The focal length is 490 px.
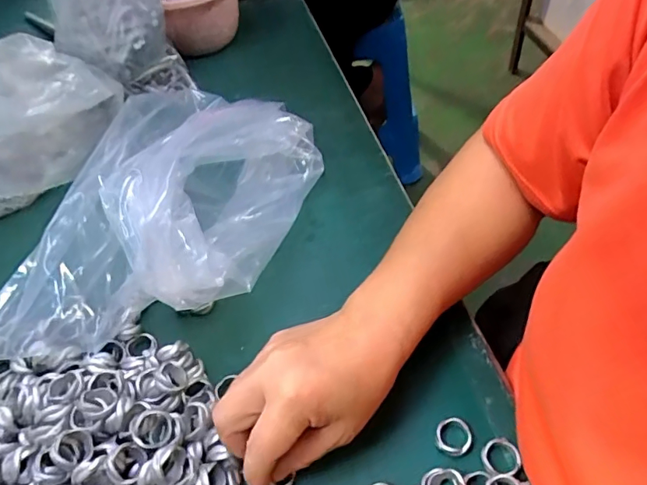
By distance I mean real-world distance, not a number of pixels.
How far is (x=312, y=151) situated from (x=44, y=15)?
62.1cm

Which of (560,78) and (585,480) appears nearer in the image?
(585,480)

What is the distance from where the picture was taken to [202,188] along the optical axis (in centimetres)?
46.5

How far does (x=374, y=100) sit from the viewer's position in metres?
1.193

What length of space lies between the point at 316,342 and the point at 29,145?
405 mm

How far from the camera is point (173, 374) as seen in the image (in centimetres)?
33.8

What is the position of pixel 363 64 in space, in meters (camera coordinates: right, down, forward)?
(0.090, -0.403, 1.098)

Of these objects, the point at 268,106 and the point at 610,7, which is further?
the point at 268,106

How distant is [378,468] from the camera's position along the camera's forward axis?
1.027 feet

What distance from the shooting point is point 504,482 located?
290mm

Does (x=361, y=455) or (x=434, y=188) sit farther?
(x=434, y=188)

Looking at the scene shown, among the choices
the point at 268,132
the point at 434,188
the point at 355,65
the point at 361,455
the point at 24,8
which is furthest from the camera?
the point at 355,65

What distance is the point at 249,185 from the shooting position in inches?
18.50

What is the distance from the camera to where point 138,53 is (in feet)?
1.708

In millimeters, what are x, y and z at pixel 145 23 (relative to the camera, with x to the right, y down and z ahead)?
(-185, -228, 508)

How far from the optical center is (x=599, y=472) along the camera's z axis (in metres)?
0.209

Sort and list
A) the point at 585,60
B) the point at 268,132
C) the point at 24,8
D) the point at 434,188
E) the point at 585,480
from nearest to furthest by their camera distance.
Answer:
1. the point at 585,480
2. the point at 585,60
3. the point at 434,188
4. the point at 268,132
5. the point at 24,8

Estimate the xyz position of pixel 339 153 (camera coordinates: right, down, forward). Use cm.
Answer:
(1.6, -9.1, 49.6)

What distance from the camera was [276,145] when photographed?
0.435 m

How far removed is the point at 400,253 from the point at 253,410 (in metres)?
0.140

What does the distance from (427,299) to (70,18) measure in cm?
49.4

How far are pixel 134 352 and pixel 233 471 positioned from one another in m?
0.134

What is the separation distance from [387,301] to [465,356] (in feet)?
0.293
